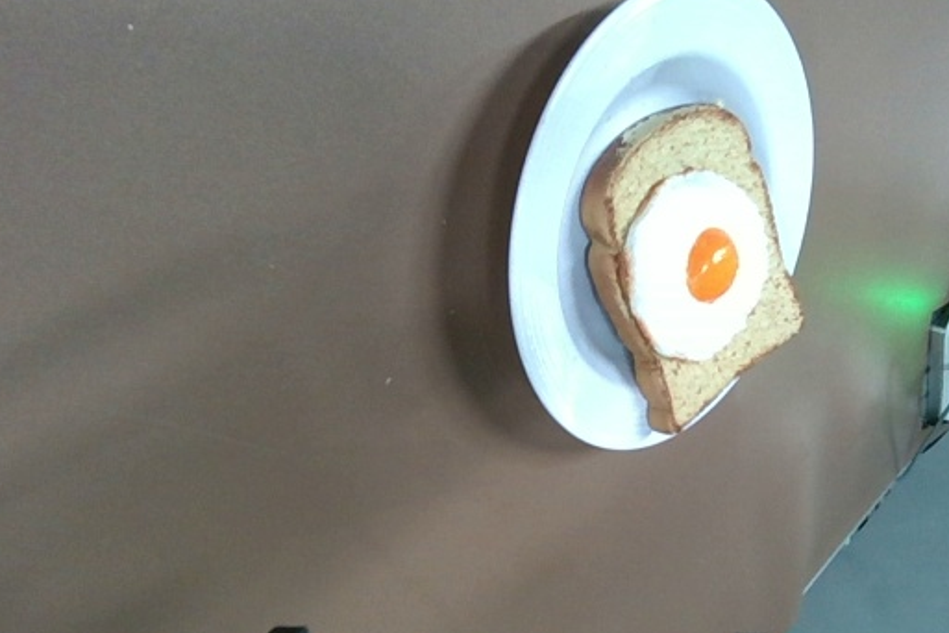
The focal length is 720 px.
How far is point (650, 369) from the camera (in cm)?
35.4
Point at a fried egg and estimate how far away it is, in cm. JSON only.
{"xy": [696, 263], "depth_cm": 33.6}
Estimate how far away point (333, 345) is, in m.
0.270
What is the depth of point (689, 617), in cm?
56.0
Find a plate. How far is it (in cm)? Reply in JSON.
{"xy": [563, 193], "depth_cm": 28.3}
